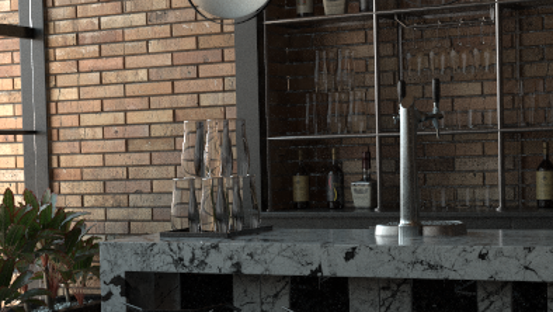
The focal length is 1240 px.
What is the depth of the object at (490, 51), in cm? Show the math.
Opposite edges: (489, 22), (489, 73)
Real size ~ 23.6 cm
Size in the image = 73 - 22 = 51 px
Distance from the camera = focal length * real size / size in the image = 1240 * 23.6 / 51 = 573.8 cm
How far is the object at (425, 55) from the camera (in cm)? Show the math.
Opposite edges: (424, 29), (426, 81)
Real size ~ 25.1 cm
Size in the image = sqrt((426 - 424)**2 + (81 - 29)**2) = 52 px
Distance from the camera = focal length * real size / size in the image = 1240 * 25.1 / 52 = 598.5 cm
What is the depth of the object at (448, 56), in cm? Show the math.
Opposite edges: (449, 35), (451, 81)
Real size ~ 21.7 cm
Size in the image = sqrt((451 - 449)**2 + (81 - 35)**2) = 46 px
Distance from the camera = focal length * real size / size in the image = 1240 * 21.7 / 46 = 585.0 cm
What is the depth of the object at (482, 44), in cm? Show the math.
Opposite edges: (481, 15), (481, 71)
Real size ~ 25.6 cm
Size in the image = 71 - 15 = 56 px
Distance from the camera = focal length * real size / size in the image = 1240 * 25.6 / 56 = 566.9 cm
